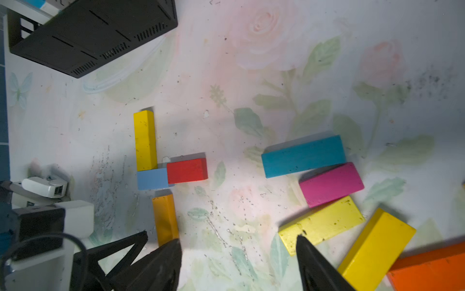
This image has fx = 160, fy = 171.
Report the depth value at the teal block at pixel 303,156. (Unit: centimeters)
19.0

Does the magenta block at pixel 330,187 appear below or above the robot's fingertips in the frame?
above

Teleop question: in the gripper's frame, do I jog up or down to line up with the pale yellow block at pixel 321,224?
down

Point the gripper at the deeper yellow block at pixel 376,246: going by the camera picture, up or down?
down

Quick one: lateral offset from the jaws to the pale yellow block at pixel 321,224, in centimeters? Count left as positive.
-9.8

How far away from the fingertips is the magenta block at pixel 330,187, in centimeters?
13.8

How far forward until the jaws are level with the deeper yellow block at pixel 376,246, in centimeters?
4.7

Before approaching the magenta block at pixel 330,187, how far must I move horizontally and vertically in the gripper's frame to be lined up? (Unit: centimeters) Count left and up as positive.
-10.7, -2.9

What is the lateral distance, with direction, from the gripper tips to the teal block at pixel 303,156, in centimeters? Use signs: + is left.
-8.0

